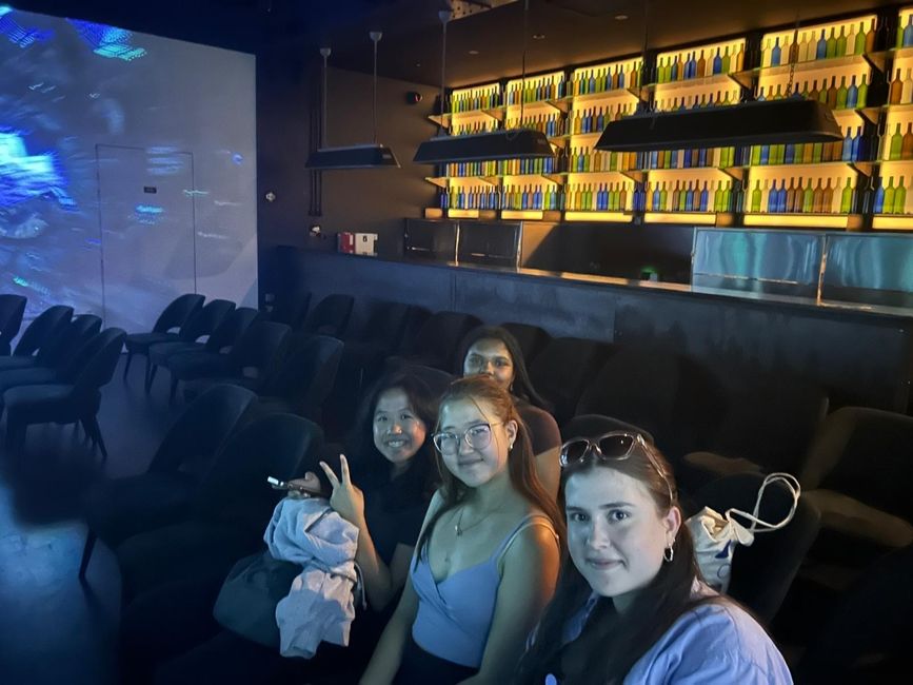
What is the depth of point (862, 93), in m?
5.375
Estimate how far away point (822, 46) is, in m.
5.582
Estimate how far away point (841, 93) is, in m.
5.506
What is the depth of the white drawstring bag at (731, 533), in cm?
145.6
